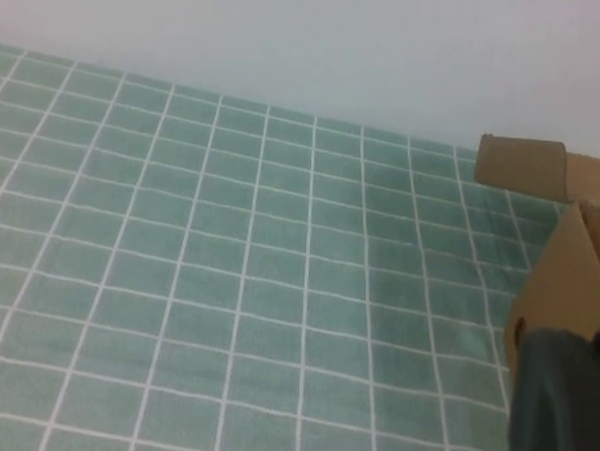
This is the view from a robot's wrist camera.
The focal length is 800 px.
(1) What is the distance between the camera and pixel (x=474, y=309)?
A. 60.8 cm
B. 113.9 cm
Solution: A
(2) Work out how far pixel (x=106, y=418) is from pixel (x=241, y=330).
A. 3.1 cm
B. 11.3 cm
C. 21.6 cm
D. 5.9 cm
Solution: B
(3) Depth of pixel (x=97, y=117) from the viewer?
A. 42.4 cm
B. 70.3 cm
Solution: B
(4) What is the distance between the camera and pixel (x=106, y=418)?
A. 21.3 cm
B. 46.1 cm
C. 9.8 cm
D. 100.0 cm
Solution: B
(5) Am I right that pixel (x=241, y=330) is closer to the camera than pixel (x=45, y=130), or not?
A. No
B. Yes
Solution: B
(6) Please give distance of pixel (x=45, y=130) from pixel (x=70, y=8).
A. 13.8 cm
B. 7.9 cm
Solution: A
